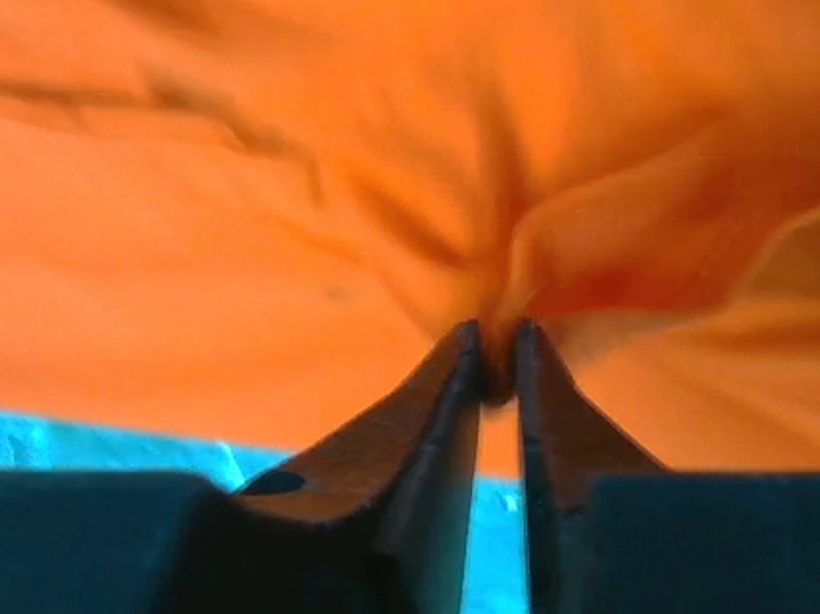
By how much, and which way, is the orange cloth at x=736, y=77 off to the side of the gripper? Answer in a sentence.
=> The arm's lateral step to align the jaws with the orange cloth is 4.7 cm right.
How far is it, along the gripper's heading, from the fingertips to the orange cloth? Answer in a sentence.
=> The forward offset of the orange cloth from the gripper's fingertips along the gripper's pointing direction is 4.3 cm.
